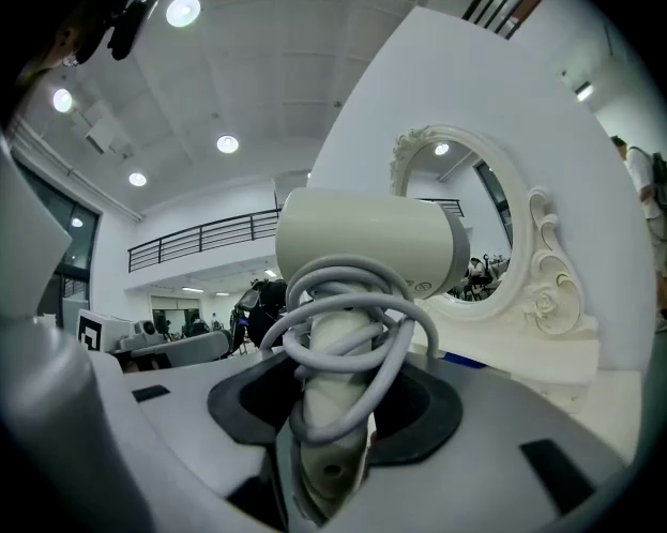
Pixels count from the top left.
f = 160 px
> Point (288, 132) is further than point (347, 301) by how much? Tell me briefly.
About 3.59 metres.
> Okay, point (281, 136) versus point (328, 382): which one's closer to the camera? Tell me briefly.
Point (328, 382) is nearer.
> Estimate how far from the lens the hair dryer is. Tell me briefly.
0.10 metres, roughly.
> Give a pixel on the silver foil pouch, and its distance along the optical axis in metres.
This image doesn't seem to have a silver foil pouch in it.
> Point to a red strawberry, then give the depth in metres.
There isn't a red strawberry in this view.
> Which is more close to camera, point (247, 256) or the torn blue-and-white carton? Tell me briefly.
I don't see a torn blue-and-white carton.
